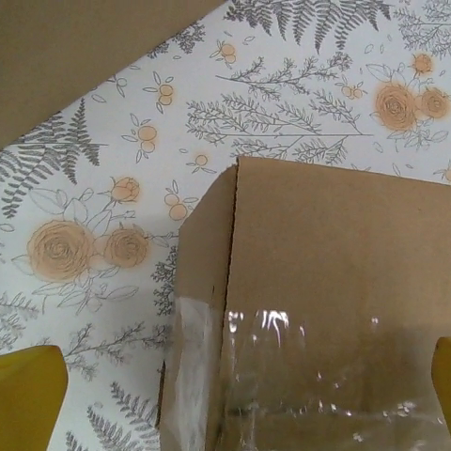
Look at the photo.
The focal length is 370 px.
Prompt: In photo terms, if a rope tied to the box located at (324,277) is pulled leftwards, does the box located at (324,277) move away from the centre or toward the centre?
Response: toward the centre

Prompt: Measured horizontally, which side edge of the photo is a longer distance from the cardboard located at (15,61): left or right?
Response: right

